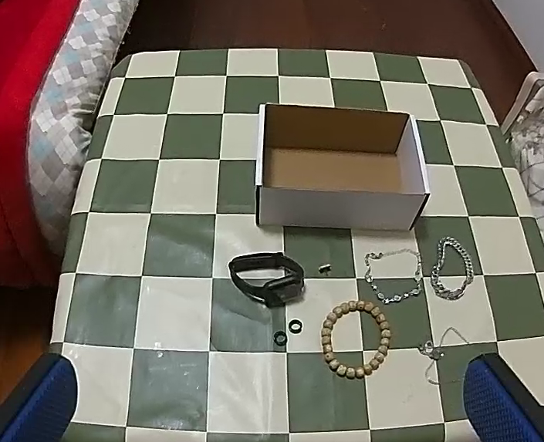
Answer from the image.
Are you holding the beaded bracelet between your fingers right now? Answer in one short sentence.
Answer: No, it is lying on the table.
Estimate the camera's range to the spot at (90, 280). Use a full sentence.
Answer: The depth of the spot at (90, 280) is 18.6 inches.
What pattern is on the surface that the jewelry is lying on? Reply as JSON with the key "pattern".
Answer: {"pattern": "checkered"}
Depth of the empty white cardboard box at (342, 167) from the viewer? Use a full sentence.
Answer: Along the camera's viewing axis, the empty white cardboard box at (342, 167) is 22.2 inches out.
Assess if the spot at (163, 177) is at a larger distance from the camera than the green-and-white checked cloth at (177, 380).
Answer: yes
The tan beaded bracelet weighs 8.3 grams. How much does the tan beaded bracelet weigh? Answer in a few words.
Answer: 8.3 grams
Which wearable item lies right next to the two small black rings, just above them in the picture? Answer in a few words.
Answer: The black wristband
